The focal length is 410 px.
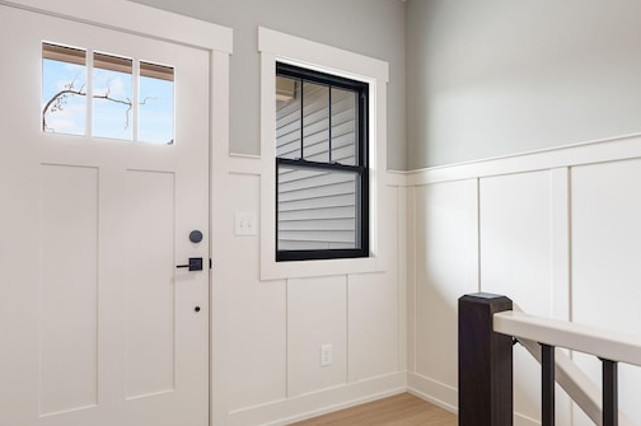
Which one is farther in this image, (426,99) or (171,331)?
(426,99)

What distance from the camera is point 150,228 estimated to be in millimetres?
2136

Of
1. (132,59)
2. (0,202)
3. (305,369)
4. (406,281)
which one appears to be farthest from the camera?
(406,281)

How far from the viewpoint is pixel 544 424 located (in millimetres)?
892

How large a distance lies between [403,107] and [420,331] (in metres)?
1.67

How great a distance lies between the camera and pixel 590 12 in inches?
83.8

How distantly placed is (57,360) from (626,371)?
2677 mm

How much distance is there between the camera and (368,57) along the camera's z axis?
2.96m

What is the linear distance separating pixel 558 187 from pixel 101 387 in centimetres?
255

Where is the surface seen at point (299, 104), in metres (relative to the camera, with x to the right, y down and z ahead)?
(-0.15, -0.75, 2.88)

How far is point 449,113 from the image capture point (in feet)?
9.32

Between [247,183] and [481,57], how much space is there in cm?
167

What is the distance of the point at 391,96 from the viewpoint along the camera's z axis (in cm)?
310

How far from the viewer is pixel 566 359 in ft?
2.97

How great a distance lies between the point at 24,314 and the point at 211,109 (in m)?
1.37

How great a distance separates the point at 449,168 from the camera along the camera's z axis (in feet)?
9.21

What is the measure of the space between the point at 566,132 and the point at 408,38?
1466mm

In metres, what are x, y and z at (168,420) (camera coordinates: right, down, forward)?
(-0.81, 1.10, 2.14)

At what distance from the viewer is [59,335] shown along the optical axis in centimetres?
190

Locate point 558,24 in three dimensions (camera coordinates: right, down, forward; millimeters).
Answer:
(1275, -1005, 2263)

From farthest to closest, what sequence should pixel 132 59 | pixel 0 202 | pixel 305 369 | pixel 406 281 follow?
pixel 406 281 → pixel 305 369 → pixel 132 59 → pixel 0 202

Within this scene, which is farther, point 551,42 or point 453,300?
point 453,300

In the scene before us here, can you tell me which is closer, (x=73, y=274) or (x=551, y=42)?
(x=73, y=274)
